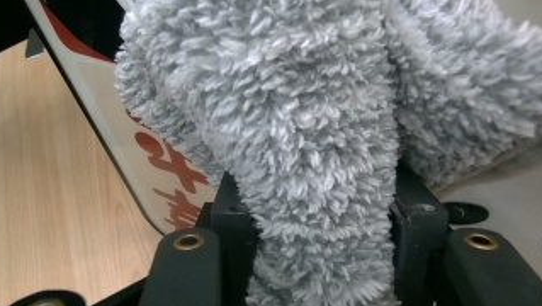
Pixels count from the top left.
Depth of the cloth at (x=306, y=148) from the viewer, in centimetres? 7.2 cm
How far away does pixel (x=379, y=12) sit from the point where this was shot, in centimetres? 6.8 cm
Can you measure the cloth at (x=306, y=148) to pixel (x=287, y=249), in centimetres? 2.1 cm
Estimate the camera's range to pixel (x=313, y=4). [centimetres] 6.6 cm
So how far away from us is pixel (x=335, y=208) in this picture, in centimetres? 7.3 cm
